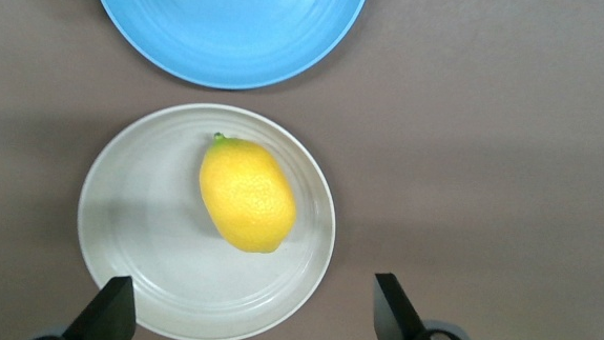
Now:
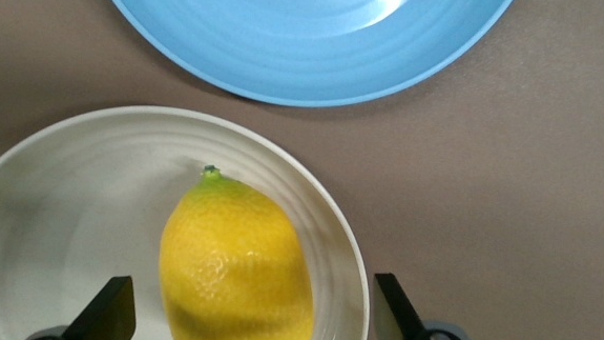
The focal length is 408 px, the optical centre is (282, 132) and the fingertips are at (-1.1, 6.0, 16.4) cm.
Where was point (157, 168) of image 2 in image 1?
[187, 144]
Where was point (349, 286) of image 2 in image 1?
[318, 190]
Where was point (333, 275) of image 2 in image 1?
[309, 186]
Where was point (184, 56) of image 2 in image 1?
[186, 73]
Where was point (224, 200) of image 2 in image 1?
[228, 148]
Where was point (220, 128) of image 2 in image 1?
[219, 110]
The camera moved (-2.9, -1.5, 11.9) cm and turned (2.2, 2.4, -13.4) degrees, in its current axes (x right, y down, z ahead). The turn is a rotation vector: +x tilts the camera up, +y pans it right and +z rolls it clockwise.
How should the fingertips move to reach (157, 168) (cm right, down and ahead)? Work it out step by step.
In image 1: (187, 144)
Lens distortion: small
Corrected for the turn = (187, 144) rotated by (-2.2, -2.4, 13.4) degrees = (167, 135)
Disparity in y = 135 − 168 = -33 px
Pixels from centre = 135 − 132 = 3 px
Depth = (focal length × move down − pixels from centre × move ahead) / disparity = (408 × (-1.5) − 3 × 11.9) / (-33) = (-612 − 35.7) / (-33) = -647.7 / (-33) = 19.6 cm
Right of the camera = (x − centre x) × depth / focal length = (157 − 282) × 19.6 / 408 = -6.0 cm
Down from the camera = (y − centre y) × depth / focal length = (168 − 132) × 19.6 / 408 = 1.7 cm
Offset = (right, down, depth) − fingertips = (-6.0, 1.7, 19.6) − (-1.1, 6.0, 16.4) = (-4.9, -4.3, 3.2) cm
Between the fingers? no
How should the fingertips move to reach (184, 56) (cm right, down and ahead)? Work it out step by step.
In image 1: (186, 73)
Lens distortion: small
Corrected for the turn = (186, 73) rotated by (-2.2, -2.4, 13.4) degrees = (183, 66)
Disparity in y = 66 − 56 = 10 px
Pixels from centre = 66 − 132 = -66 px
Depth = (focal length × move down − pixels from centre × move ahead) / disparity = (408 × (-1.5) − (-66) × 11.9) / 10 = (-612 − (-785.4)) / 10 = 173.4 / 10 = 17.3 cm
Right of the camera = (x − centre x) × depth / focal length = (184 − 282) × 17.3 / 408 = -4.2 cm
Down from the camera = (y − centre y) × depth / focal length = (56 − 132) × 17.3 / 408 = -3.2 cm
Offset = (right, down, depth) − fingertips = (-4.2, -3.2, 17.3) − (-1.1, 6.0, 16.4) = (-3.1, -9.2, 0.9) cm
Between the fingers? no
